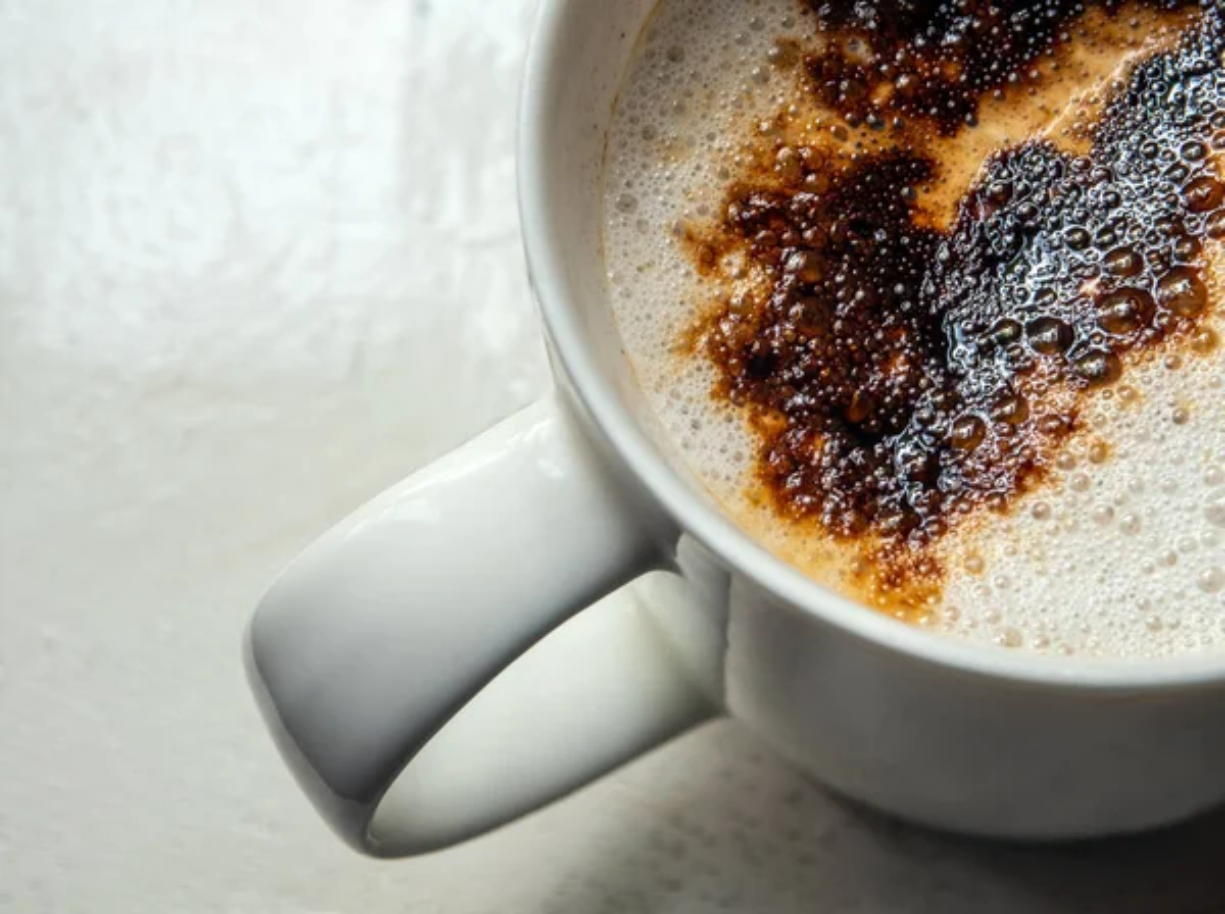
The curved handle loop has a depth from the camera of 0.234 m.
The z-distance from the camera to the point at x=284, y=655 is 0.239 m.
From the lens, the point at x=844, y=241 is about 0.267 m away.
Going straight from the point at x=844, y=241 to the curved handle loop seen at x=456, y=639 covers 0.066 m.
